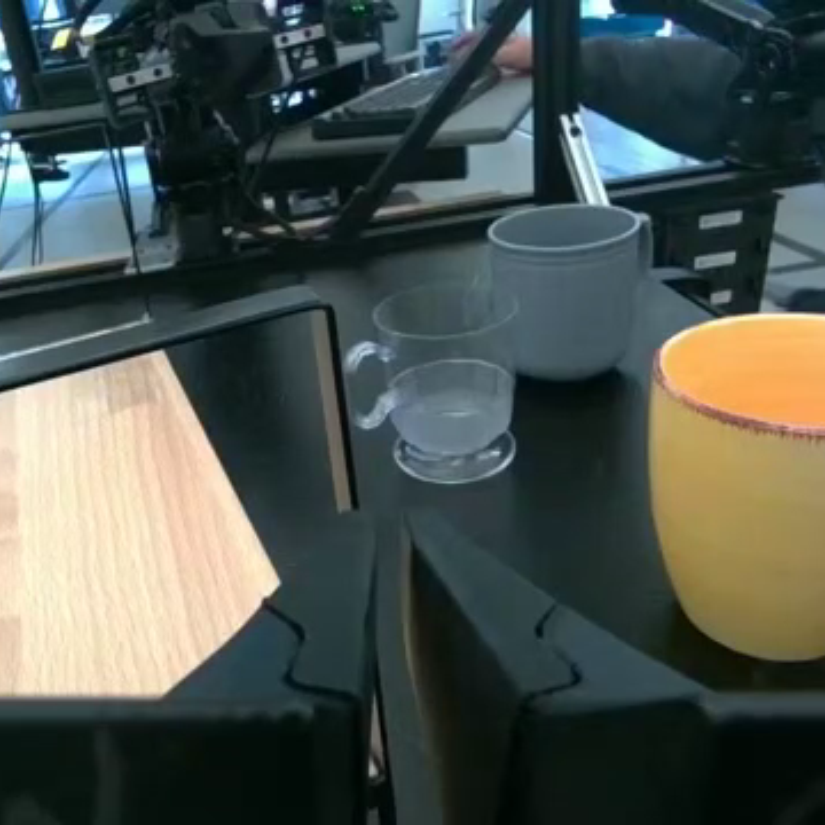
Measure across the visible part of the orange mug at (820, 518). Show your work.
Real span ≈ 12.1 cm
Edges: (820, 315), (820, 658)
Span in the image = 658 - 315 = 343 px
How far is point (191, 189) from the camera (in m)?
0.727
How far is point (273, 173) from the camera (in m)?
1.022
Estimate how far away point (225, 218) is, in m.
0.752
